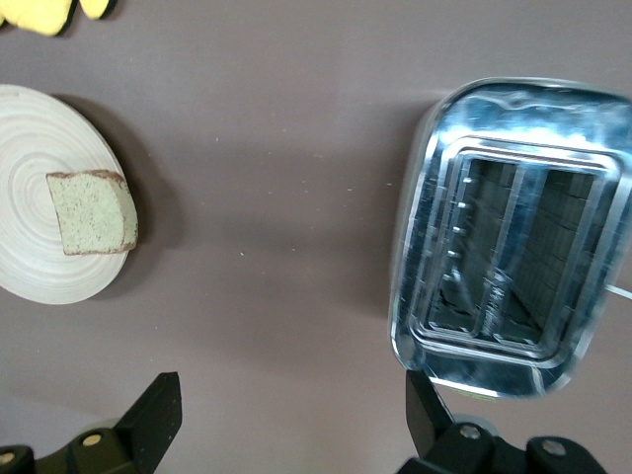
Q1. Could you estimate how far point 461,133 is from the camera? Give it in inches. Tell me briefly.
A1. Point 461,133 appears at a camera distance of 10.5 in.

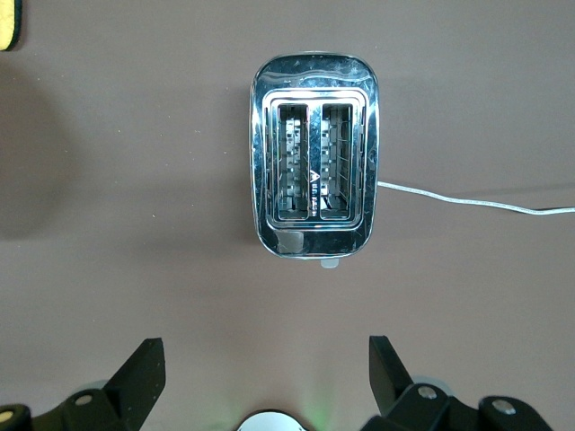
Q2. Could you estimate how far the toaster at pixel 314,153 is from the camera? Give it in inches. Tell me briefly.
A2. The toaster at pixel 314,153 appears at a camera distance of 16.3 in.

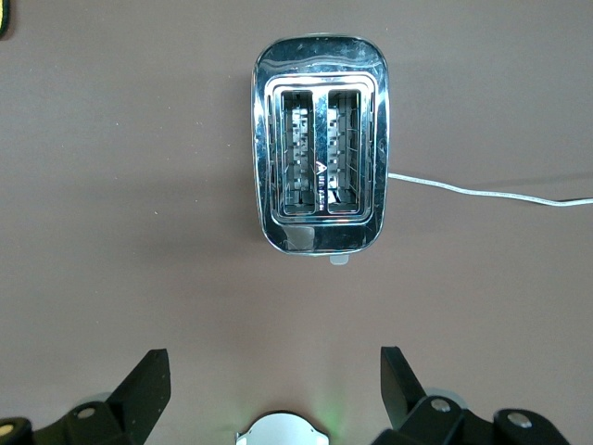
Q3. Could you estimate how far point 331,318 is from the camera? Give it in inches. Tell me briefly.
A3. Point 331,318 appears at a camera distance of 25.8 in.

